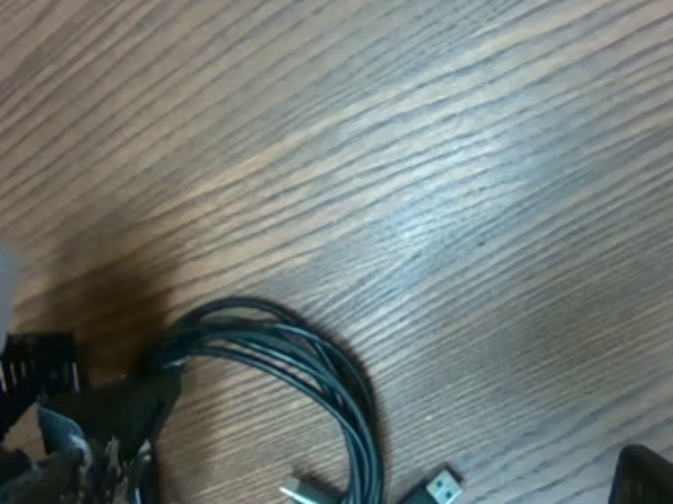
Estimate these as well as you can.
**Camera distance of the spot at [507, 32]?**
0.268 metres

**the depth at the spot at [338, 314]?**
0.291 metres

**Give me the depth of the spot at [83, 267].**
0.322 metres

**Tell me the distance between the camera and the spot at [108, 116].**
0.316 metres

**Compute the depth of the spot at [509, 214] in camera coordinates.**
0.271 metres

